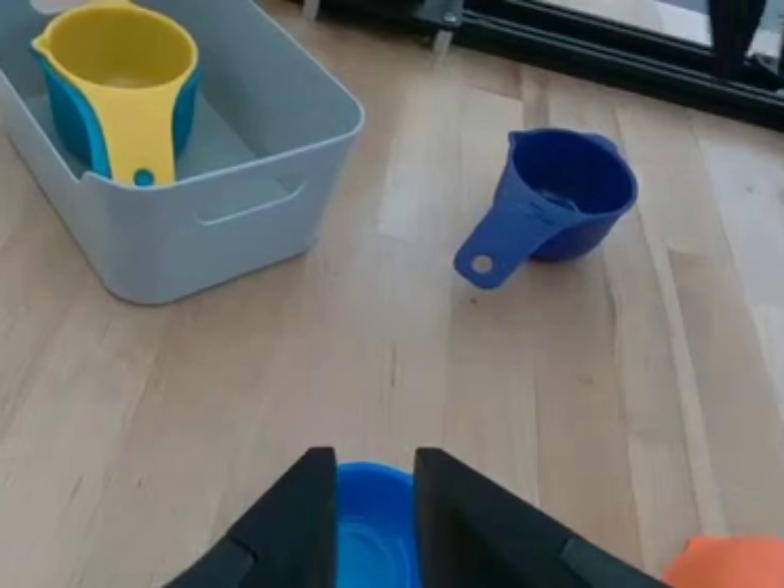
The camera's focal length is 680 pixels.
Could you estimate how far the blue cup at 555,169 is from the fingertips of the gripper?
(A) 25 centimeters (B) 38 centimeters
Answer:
B
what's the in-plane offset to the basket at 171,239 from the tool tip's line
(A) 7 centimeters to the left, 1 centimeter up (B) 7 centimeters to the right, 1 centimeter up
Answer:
A
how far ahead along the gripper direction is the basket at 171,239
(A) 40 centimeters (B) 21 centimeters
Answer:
B
